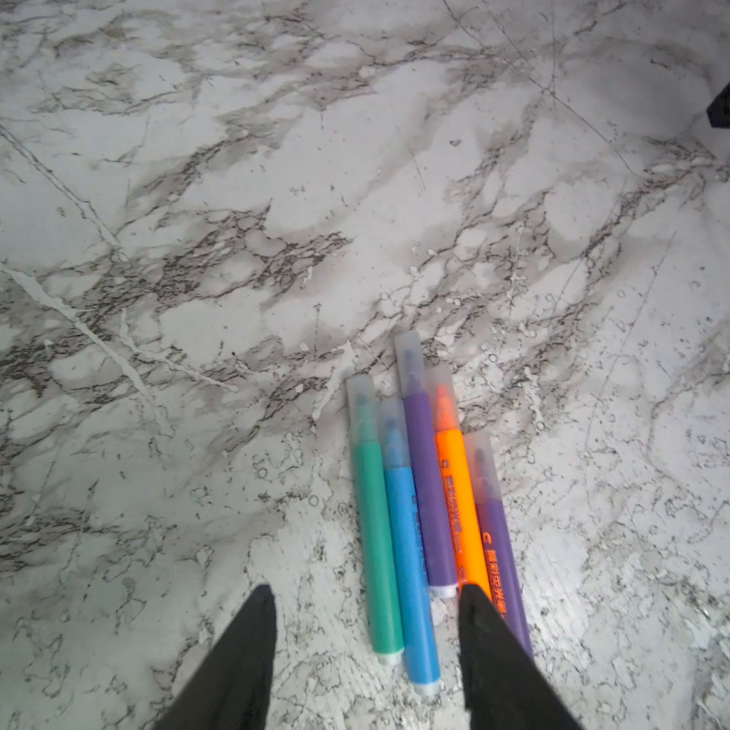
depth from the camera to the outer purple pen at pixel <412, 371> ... 234 mm
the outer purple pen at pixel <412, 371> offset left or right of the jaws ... right: 29 mm
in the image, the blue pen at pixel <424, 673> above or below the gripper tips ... below
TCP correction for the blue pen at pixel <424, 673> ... right: 29 mm and down: 115 mm
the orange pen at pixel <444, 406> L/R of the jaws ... right
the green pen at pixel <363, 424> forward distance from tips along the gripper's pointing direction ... 123 mm
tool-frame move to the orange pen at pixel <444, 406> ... right: 46 mm, down: 32 mm and forward: 135 mm
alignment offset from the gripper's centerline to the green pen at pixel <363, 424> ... right: 1 mm and down: 35 mm
